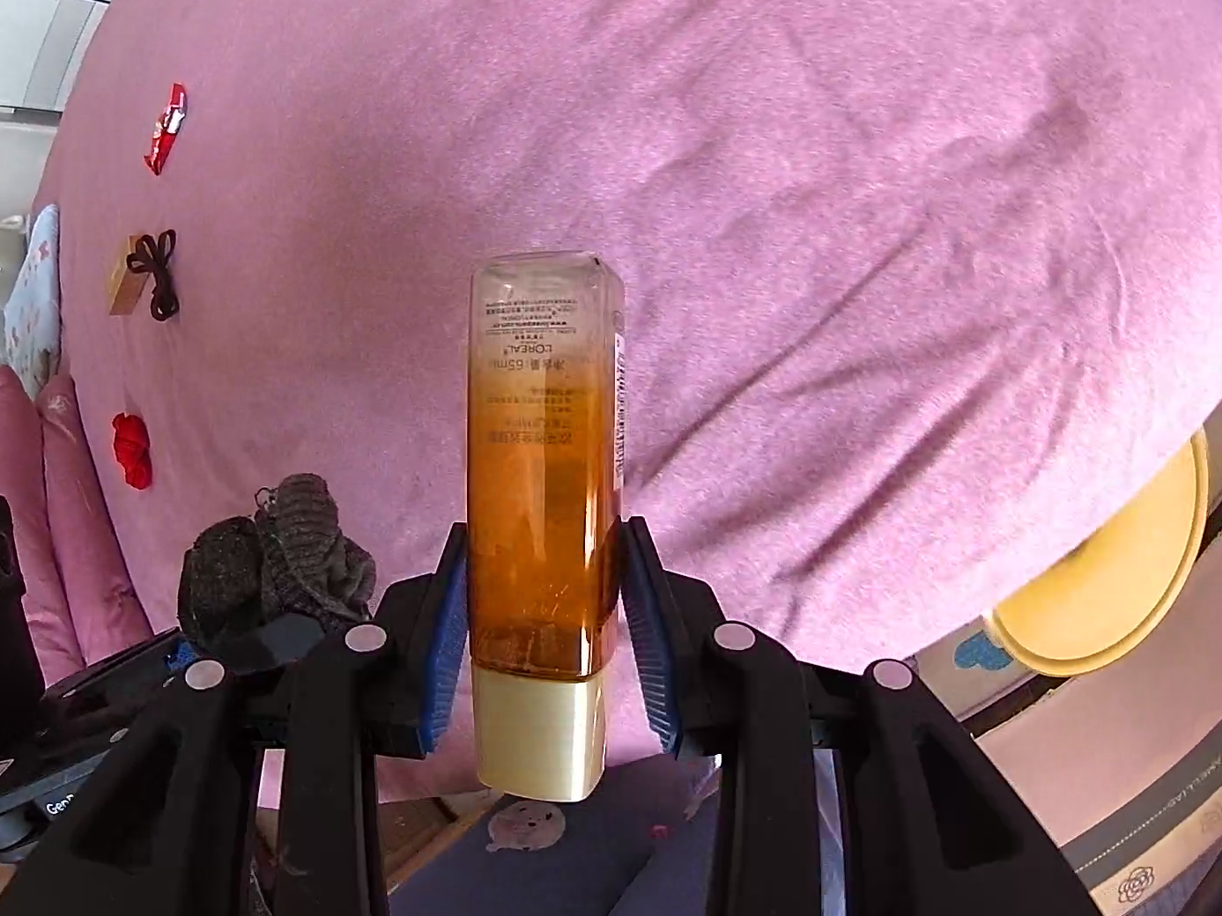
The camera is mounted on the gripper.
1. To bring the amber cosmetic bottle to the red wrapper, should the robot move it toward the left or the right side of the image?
left
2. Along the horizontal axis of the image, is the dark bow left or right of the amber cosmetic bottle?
left
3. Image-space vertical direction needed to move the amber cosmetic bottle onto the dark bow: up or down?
up
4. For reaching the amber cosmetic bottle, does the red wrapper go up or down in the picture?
down
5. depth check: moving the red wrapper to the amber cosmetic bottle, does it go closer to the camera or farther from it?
closer
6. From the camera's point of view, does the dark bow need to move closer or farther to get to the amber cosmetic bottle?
closer
